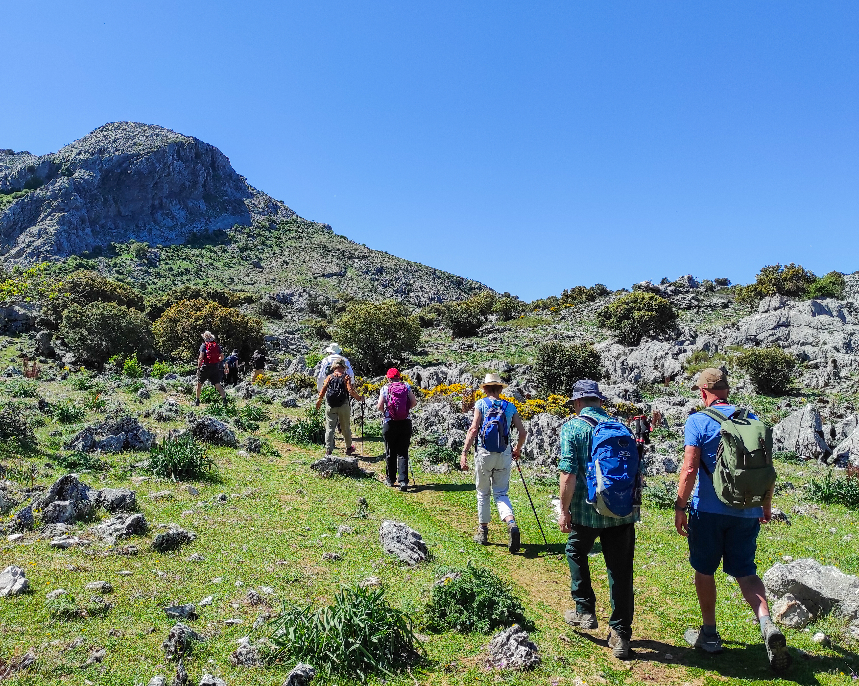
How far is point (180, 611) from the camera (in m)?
4.219
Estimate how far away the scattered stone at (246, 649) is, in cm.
369.9
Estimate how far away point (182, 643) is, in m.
3.688
